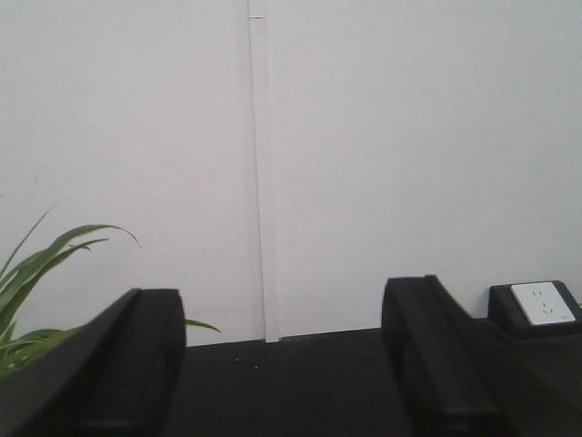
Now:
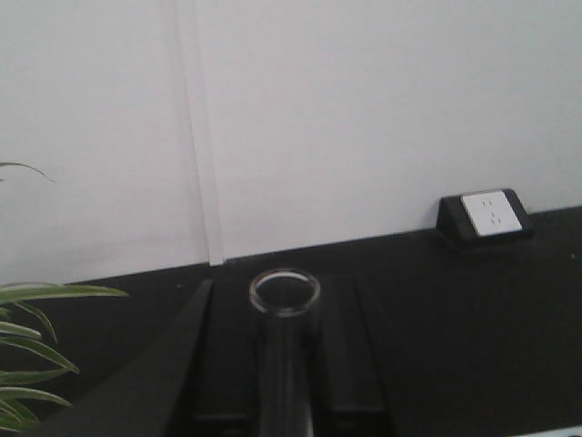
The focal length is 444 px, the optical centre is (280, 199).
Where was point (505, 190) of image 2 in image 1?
[554, 282]
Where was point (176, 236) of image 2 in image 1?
[237, 311]
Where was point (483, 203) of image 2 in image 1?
[533, 293]
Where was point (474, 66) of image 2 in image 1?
[513, 164]
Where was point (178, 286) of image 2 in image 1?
[237, 360]
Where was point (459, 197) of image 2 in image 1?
[509, 286]
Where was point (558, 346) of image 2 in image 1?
out of view
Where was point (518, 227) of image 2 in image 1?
[572, 318]
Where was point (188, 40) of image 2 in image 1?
[263, 137]
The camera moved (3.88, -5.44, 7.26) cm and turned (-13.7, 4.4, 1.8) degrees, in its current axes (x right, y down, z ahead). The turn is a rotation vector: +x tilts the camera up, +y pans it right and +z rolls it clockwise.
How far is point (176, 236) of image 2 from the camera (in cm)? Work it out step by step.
In image 1: (237, 311)
Lens distortion: small
Corrected for the turn = (237, 311) rotated by (13.7, -4.4, -1.8) degrees = (206, 205)
Disparity in y = 205 - 236 = -31 px
Pixels from centre = 205 - 199 = 6 px
Depth = (focal length * move down - pixels from centre * move ahead) / disparity = (444 * (-5.44) - 6 * 7.26) / (-31) = (-2415.36 - 43.56) / (-31) = -2458.92 / (-31) = 79.3 cm
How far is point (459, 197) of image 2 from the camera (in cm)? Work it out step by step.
In image 1: (509, 286)
Lens distortion: small
Corrected for the turn = (509, 286) rotated by (13.7, -4.4, -1.8) degrees = (465, 171)
Disparity in y = 171 - 197 = -26 px
Pixels from centre = 171 - 199 = -28 px
Depth = (focal length * move down - pixels from centre * move ahead) / disparity = (444 * (-5.44) - (-28) * 7.26) / (-26) = (-2415.36 - (-203.28)) / (-26) = -2212.08 / (-26) = 85.1 cm
